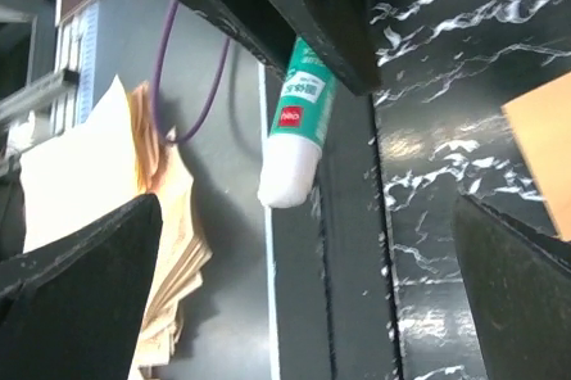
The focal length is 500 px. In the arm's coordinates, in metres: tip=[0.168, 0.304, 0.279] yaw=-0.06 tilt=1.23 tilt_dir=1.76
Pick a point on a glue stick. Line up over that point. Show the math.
Glue stick: pixel (297, 139)
Where the gripper would land: (522, 249)
Offset right in the picture ≈ -0.009 m
Offset up in the picture ≈ 0.024 m
Picture right, in the arm's axes = (cos(yaw), sin(yaw)) = (cos(-0.06), sin(-0.06)) = (0.998, -0.060)
Picture up, in the arm's axes = (-sin(yaw), cos(yaw)) = (0.060, 0.998)
Move = offset right × picture right + offset up × picture up = -0.009 × (0.998, -0.060) + 0.024 × (0.060, 0.998) = (-0.008, 0.024) m
New position = tip + move = (0.168, 0.304) + (-0.008, 0.024) = (0.160, 0.328) m
Length of the move = √((-0.008)² + 0.024²) = 0.025 m
Lined up before moving (within 0.02 m)? 0.025 ≥ 0.02, so no
